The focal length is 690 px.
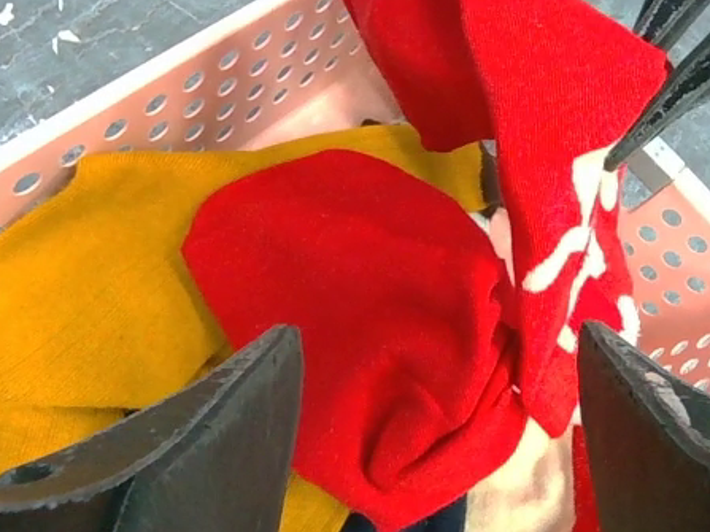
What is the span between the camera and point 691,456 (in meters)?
0.08

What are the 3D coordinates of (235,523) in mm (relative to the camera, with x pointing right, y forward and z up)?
(-17, 104, -38)

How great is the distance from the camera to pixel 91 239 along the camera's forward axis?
22.3cm

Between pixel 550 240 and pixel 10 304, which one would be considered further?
pixel 10 304

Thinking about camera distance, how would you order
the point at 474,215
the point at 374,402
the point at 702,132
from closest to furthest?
the point at 374,402 → the point at 474,215 → the point at 702,132

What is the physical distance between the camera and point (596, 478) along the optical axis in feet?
0.41

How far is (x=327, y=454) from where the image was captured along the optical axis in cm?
18.9

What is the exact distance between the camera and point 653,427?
9.0 cm

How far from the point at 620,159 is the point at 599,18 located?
0.04 metres

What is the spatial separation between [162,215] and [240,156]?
3.6 centimetres

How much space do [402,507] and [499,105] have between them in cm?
11.9

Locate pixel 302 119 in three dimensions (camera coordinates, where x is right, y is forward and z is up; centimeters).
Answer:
(-2.2, 31.2, 6.5)

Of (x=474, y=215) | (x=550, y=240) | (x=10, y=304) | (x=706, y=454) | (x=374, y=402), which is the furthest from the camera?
(x=474, y=215)

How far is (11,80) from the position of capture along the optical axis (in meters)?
0.29

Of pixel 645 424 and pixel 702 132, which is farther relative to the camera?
pixel 702 132

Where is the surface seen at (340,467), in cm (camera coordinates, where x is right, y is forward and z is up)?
(-0.3, 19.0, -5.5)

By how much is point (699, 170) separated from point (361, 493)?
11.16 inches

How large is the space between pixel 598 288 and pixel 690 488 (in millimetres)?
111

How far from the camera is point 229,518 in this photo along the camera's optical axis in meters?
0.10

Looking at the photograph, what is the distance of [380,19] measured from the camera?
0.18 metres

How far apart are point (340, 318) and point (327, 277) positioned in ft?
0.04

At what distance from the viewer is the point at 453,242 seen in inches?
7.81

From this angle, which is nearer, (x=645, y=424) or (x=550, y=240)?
(x=645, y=424)
